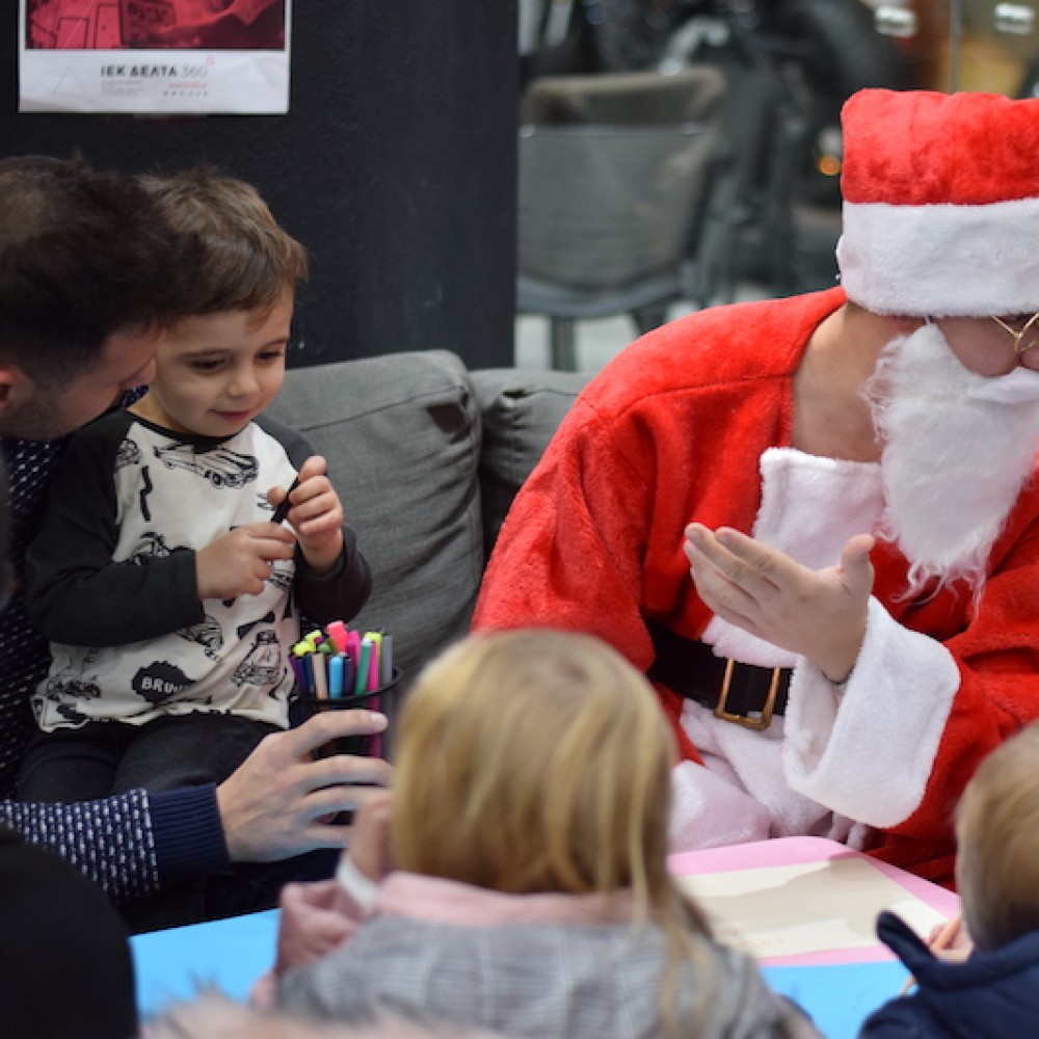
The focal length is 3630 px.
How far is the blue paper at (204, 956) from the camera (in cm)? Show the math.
Endpoints: (136, 977), (275, 950)
Real span: about 11.2 cm
Span in the image = sqrt((275 - 136)^2 + (977 - 950)^2) = 142 px
Depth = focal length * real span / span in the image = 3630 * 11.2 / 142 = 286.3 cm
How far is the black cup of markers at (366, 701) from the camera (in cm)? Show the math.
Endpoints: (292, 715), (394, 715)
Real span: about 8.7 cm
Span in the image = 394 - 292 = 102 px
Depth = focal length * real span / span in the image = 3630 * 8.7 / 102 = 309.6 cm
